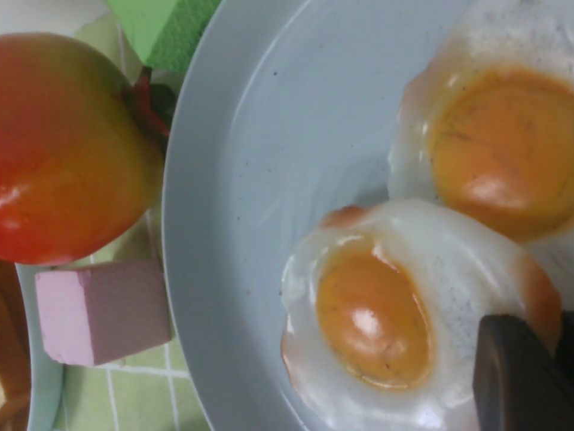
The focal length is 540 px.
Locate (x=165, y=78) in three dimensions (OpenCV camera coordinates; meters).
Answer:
(-0.046, -0.052, 0.209)

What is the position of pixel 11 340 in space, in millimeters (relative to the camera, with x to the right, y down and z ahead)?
(-137, 62, 279)

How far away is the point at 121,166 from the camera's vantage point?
18.5 centimetres

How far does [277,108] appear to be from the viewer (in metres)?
0.178

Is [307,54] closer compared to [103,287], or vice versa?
[307,54]

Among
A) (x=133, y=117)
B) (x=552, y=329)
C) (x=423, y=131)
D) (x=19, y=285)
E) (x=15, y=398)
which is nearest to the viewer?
(x=552, y=329)

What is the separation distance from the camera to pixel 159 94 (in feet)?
0.676

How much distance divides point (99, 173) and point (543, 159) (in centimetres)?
13.4

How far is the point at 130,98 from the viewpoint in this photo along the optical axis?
0.636 feet

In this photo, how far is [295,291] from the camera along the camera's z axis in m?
0.134

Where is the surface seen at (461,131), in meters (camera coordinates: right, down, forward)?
(0.039, -0.019, 0.120)

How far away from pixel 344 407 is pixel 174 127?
10.8 centimetres

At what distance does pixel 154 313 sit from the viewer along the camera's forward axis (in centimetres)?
22.7

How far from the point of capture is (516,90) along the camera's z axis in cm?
11.4

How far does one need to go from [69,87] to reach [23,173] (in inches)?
1.23

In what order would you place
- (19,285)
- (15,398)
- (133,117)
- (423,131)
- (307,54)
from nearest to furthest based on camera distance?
(423,131), (307,54), (133,117), (15,398), (19,285)

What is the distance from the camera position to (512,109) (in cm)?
11.3

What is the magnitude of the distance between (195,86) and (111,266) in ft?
0.267

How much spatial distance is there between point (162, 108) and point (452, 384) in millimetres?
145

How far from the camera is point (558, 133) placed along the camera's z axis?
0.107 meters

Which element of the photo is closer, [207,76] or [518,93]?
[518,93]

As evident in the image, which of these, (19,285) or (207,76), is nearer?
(207,76)

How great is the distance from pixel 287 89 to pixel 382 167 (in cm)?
4.3
